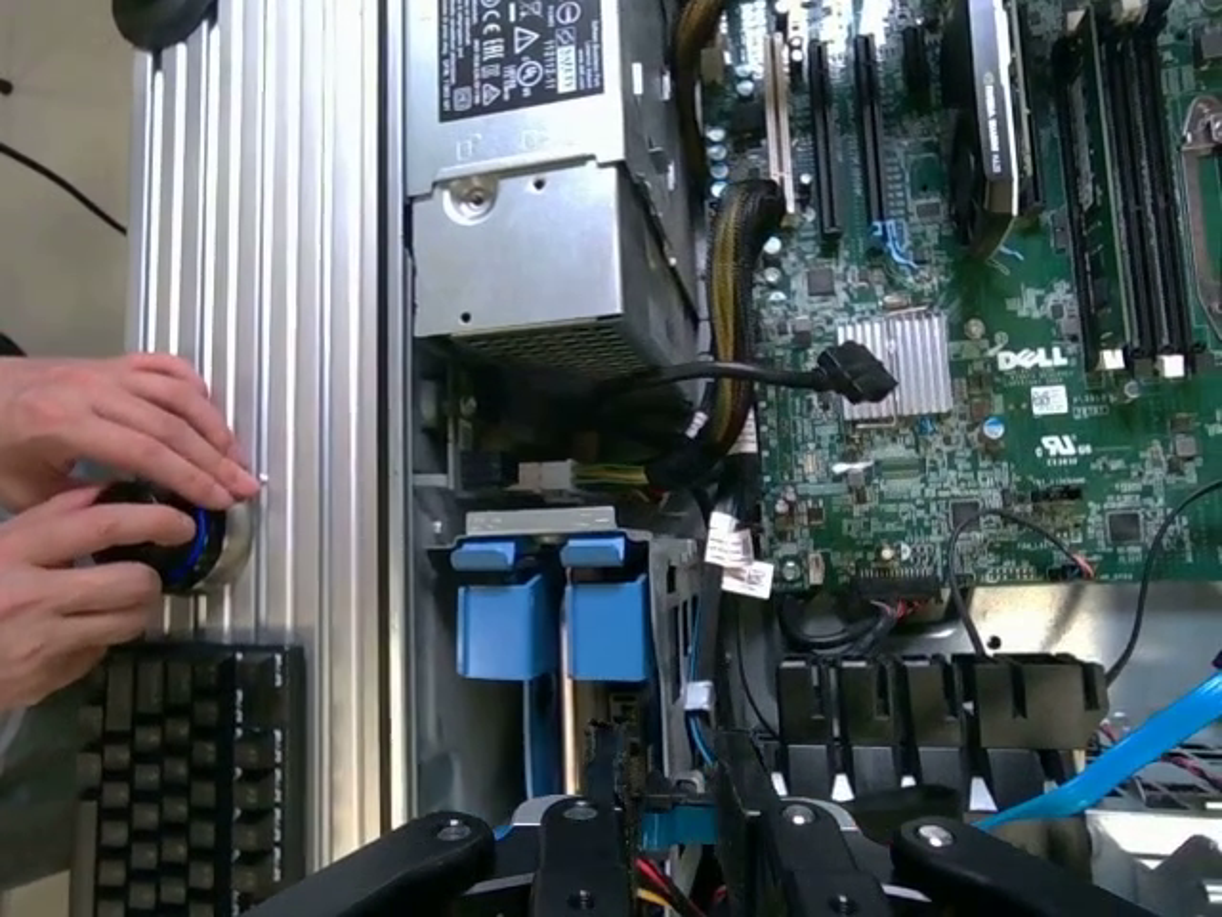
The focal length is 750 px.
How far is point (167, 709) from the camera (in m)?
0.386
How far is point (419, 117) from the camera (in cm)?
22.2
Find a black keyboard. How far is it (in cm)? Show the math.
Pixel: (193, 755)
Opposite edges: (79, 779), (302, 779)
Apparent size = 302 - 79 = 223 px
True size ≈ 12.2 cm
Depth = focal length × true size / apparent size = 750 × 12.2 / 223 = 41.0 cm
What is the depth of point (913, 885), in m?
0.104
